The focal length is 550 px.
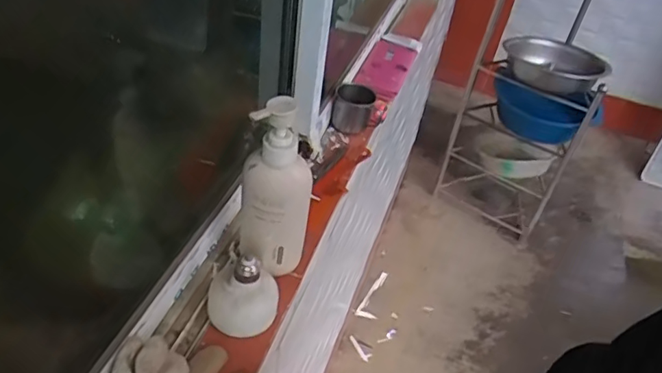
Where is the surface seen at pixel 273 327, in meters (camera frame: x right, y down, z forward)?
(-0.067, 0.163, 0.636)

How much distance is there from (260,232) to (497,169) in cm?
156.2

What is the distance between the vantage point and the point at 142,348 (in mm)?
535

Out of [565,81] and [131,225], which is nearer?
[131,225]

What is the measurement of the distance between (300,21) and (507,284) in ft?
4.768

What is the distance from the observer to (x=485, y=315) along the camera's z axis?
1845 mm

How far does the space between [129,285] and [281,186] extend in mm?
226

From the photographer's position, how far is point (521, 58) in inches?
67.55

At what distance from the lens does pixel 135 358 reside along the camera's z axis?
52.2 centimetres

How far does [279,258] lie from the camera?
639 mm

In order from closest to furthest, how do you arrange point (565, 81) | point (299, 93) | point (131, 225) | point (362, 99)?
point (131, 225)
point (299, 93)
point (362, 99)
point (565, 81)

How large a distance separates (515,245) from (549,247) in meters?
0.138

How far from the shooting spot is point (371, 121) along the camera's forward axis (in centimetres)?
92.6

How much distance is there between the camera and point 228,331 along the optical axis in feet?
1.976

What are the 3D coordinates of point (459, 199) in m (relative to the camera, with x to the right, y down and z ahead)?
(0.500, 0.049, 2.137)

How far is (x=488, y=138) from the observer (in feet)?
6.499

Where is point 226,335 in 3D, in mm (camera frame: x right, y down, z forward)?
(-115, 164, 603)

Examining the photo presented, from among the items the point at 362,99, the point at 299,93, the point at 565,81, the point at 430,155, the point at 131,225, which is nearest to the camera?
the point at 131,225

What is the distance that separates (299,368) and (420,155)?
4.052ft

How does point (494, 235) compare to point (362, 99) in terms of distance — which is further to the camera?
point (494, 235)

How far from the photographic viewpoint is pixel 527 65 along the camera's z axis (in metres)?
1.711

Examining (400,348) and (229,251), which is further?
(400,348)

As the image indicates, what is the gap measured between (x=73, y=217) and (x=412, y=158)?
1.585 meters
